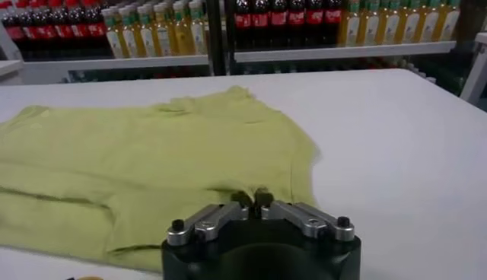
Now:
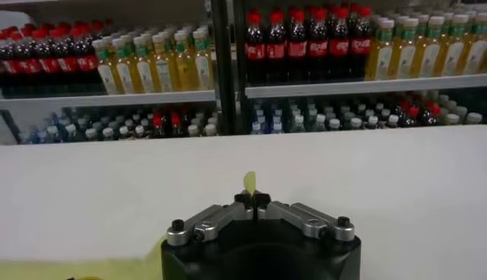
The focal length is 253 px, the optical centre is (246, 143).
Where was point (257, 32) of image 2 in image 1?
[244, 3]
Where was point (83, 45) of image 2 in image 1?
[93, 13]
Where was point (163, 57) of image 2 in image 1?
[163, 25]
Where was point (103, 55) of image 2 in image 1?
[111, 23]
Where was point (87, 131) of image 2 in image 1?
hidden
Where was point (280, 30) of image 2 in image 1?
[264, 1]
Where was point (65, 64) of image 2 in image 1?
[78, 30]
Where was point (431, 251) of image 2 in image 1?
[323, 124]
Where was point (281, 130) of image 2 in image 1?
hidden
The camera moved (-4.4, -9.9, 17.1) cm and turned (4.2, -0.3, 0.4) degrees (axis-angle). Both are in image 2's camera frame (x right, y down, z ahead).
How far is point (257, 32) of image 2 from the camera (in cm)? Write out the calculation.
Same point in image 1: (244, 3)
Lens distortion: small
With the camera's turn undone = (244, 3) rotated by (-4.2, 0.3, -0.4) degrees = (244, 26)
Parallax in x = 244 − 257 = -13 px
Pixels from centre = 244 − 246 = -2 px
Depth = (focal length × move right − pixels from centre × move ahead) / parallax = (253 × (-4.4) − (-2) × 17.1) / (-13) = (-1113.2 − (-34.2)) / (-13) = -1079 / (-13) = 83.0 cm
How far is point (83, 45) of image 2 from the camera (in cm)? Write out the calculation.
Same point in image 1: (93, 13)
Lens distortion: small
With the camera's turn undone = (93, 13) rotated by (-4.2, 0.3, -0.4) degrees = (99, 37)
Parallax in x = 99 − 83 = 16 px
Pixels from centre = 99 − 246 = -147 px
Depth = (focal length × move right − pixels from centre × move ahead) / parallax = (253 × (-4.4) − (-147) × 17.1) / 16 = (-1113.2 − (-2513.7)) / 16 = 1400.5 / 16 = 87.5 cm
